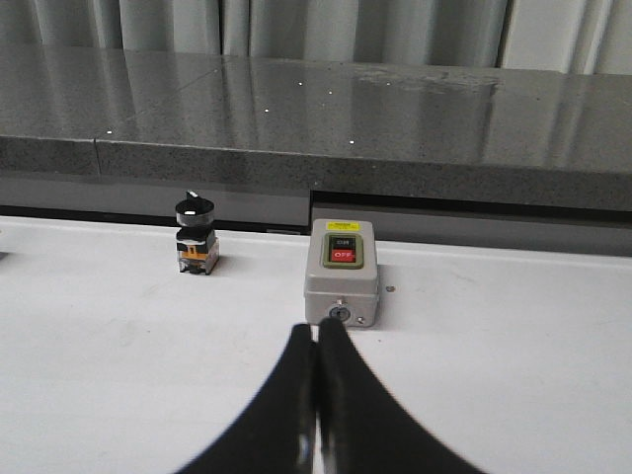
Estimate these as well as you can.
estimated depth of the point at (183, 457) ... 0.29 m
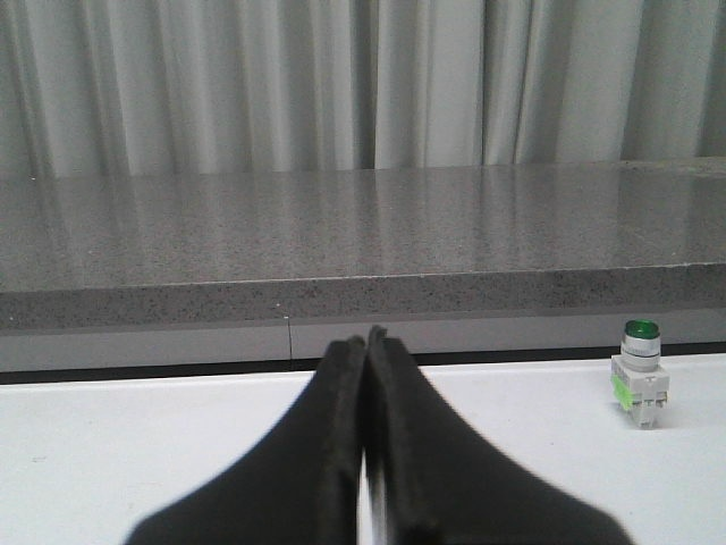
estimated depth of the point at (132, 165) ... 1.11 m
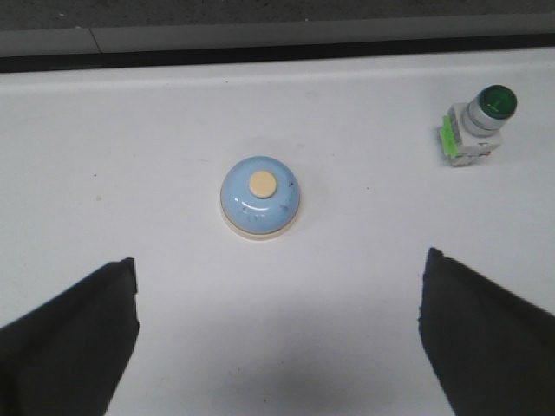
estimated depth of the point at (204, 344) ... 0.30 m
